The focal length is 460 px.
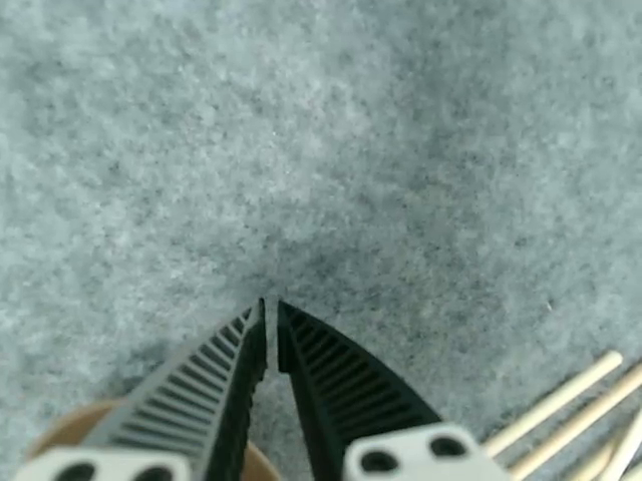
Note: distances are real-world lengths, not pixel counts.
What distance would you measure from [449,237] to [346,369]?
6.3 centimetres

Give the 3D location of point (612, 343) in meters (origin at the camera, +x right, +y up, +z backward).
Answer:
(0.111, -0.040, -0.167)

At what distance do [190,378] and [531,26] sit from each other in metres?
0.12

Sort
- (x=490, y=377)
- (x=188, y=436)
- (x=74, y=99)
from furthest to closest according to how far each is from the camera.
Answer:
(x=490, y=377)
(x=74, y=99)
(x=188, y=436)

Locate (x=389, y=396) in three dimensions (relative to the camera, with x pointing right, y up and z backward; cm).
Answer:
(1.5, -3.0, -8.4)

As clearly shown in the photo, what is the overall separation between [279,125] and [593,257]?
0.12 metres

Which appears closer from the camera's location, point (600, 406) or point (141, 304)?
point (141, 304)

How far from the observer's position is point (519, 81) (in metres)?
0.13

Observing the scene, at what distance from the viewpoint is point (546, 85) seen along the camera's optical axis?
130 millimetres

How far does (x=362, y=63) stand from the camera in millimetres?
116

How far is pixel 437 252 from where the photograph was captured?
0.14 m

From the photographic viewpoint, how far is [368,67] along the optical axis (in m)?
0.12

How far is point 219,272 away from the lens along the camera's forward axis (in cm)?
12.3

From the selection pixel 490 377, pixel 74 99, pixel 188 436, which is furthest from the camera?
pixel 490 377

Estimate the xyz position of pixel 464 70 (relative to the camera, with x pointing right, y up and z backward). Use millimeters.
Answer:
(42, 44, -123)

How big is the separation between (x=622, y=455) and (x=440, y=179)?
5.31 inches

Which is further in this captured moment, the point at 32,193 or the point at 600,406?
the point at 600,406

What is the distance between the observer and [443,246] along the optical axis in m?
0.14

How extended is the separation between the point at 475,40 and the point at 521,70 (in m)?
0.02

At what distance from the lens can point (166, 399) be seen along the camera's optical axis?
8.5 centimetres

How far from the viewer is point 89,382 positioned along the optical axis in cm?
12.3

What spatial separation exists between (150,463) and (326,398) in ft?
0.11

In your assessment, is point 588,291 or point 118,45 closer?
point 118,45
